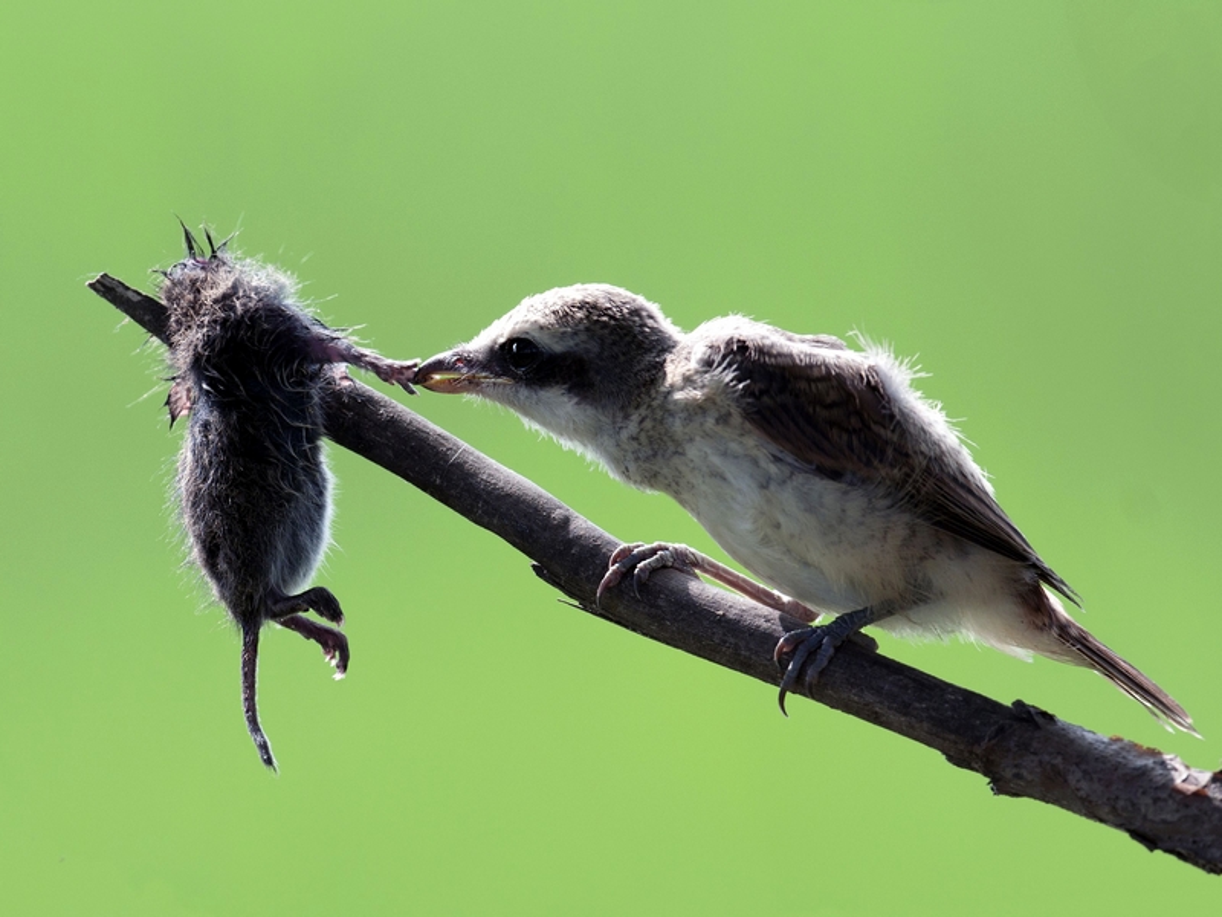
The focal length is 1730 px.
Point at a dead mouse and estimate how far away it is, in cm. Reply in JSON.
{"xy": [257, 447], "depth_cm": 31.8}
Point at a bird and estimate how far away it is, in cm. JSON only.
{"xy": [787, 474], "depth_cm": 32.3}
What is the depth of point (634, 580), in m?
0.317
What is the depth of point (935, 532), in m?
0.327
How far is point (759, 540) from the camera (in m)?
0.326
